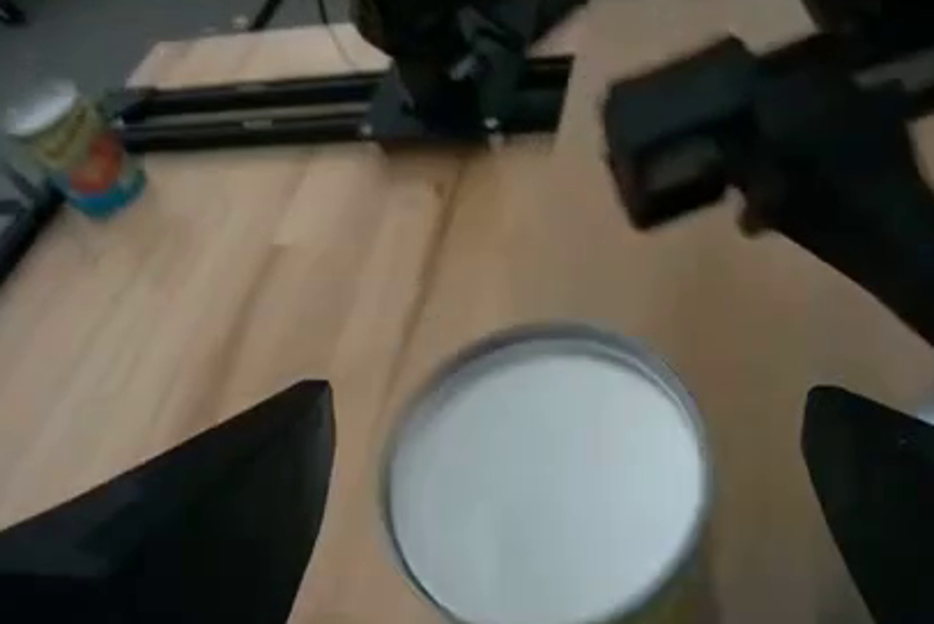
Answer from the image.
approach-axis distance from fingertips to the can seen at (546, 466) (mm) = 34
Camera frame vertical offset sign from the gripper axis for the can seen at (546, 466) = down
the can seen at (546, 466) sideways distance from gripper (mm) = 5 to the left
